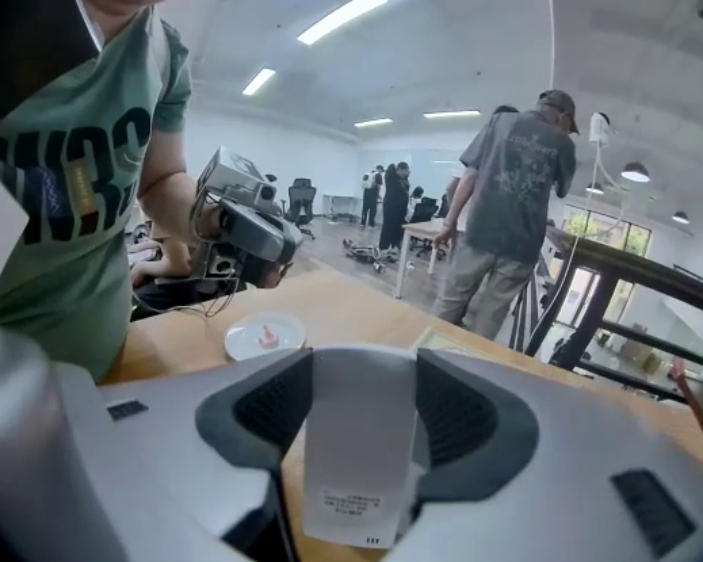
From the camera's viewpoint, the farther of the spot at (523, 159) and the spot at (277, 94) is the spot at (277, 94).
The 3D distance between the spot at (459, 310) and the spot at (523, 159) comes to 0.83 m.
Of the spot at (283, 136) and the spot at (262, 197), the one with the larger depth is the spot at (283, 136).
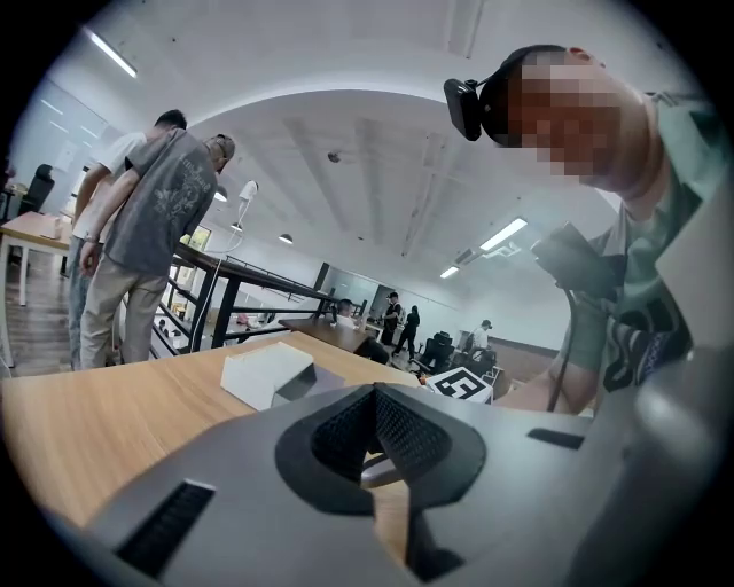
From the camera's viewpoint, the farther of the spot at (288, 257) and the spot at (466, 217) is the spot at (288, 257).
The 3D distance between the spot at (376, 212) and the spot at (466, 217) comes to 2.30 m.
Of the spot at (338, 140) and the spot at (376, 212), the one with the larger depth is the spot at (376, 212).
